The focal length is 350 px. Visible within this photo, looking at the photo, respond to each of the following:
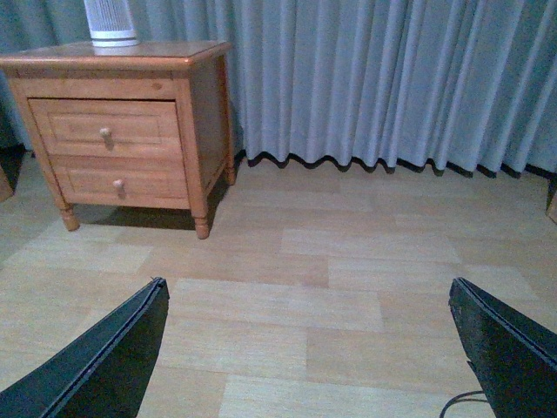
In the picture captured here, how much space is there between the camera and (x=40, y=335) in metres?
0.726

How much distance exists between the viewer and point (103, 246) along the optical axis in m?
0.994

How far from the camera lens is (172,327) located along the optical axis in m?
0.753

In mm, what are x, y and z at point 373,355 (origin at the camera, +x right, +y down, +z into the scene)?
(193, 289, 700)

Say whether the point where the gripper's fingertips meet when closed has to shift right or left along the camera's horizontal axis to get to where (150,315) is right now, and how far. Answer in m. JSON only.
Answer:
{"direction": "left", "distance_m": 0.040}

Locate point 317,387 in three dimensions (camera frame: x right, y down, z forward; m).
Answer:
(0.071, 0.322, 0.636)

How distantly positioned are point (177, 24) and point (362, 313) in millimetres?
1018

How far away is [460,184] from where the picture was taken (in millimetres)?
1319

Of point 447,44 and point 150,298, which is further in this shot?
point 447,44

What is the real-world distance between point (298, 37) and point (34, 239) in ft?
3.344

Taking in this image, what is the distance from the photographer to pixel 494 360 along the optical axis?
82 mm

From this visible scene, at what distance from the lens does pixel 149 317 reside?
0.285ft

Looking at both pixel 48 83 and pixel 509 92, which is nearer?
pixel 48 83

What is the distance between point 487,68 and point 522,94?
0.428ft

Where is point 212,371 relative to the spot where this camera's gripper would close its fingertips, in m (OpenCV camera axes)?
(-0.134, 0.282, 0.562)

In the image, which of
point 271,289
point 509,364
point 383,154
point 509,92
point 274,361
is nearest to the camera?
point 509,364

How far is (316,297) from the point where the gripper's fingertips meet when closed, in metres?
0.765

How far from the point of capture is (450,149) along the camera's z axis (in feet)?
4.127

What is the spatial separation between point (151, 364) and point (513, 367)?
0.285 feet

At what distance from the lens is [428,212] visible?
1.175 m

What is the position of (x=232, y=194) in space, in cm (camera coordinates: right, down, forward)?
(-16.5, -6.7, 125.3)

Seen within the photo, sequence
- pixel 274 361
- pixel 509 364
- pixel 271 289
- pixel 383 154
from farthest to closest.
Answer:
pixel 383 154
pixel 271 289
pixel 274 361
pixel 509 364

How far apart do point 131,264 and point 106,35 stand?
1.997 ft

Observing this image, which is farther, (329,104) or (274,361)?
(329,104)

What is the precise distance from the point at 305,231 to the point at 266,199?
0.223 m

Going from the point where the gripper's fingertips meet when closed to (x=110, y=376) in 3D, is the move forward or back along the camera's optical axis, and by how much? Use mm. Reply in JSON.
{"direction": "back", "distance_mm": 28}

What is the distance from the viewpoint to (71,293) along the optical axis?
0.831m
